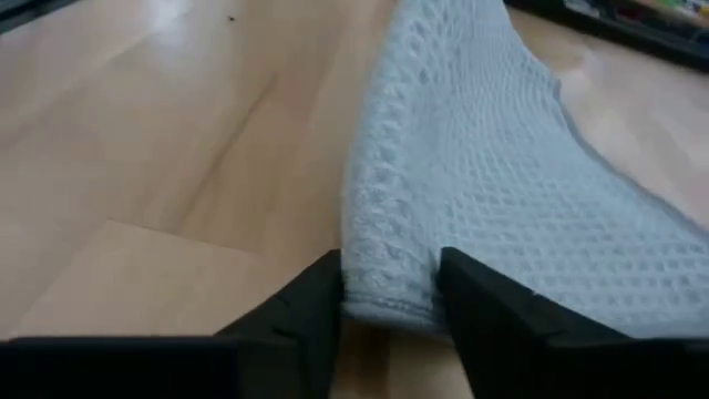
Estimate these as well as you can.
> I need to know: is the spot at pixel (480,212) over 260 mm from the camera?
Nope
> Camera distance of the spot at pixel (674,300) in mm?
The depth of the spot at pixel (674,300) is 132 mm.
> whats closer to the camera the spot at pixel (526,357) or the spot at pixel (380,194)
Of the spot at pixel (526,357) and the spot at pixel (380,194), the lower depth value goes to the spot at pixel (526,357).
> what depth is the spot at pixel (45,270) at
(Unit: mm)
The spot at pixel (45,270) is at a depth of 95 mm.
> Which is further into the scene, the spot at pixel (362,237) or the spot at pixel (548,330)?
Comparing the spot at pixel (548,330) and the spot at pixel (362,237), the more distant object is the spot at pixel (362,237).
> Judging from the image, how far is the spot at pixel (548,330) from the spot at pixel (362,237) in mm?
Measured point to point, the spot at pixel (548,330) and the spot at pixel (362,237) are 49 mm apart.
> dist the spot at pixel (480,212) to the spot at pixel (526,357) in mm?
The estimated distance from the spot at pixel (526,357) to the spot at pixel (480,212) is 88 mm.
